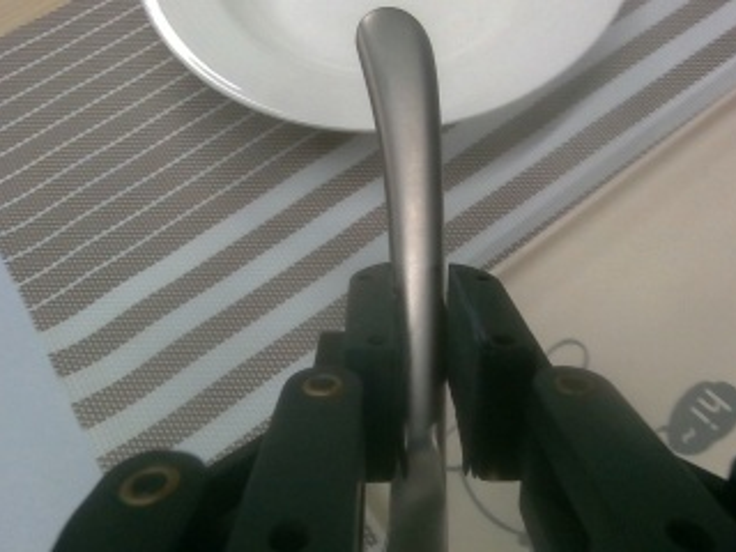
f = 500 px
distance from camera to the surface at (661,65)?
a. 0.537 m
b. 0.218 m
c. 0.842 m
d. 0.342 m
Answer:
b
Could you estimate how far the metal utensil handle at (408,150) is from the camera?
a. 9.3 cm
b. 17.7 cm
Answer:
a
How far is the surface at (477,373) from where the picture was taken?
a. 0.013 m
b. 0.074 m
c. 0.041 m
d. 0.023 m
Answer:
b
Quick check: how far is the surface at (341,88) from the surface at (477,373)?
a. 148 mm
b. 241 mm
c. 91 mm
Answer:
a
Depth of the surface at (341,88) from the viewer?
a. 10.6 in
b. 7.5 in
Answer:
b
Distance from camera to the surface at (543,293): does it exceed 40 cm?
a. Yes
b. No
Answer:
b
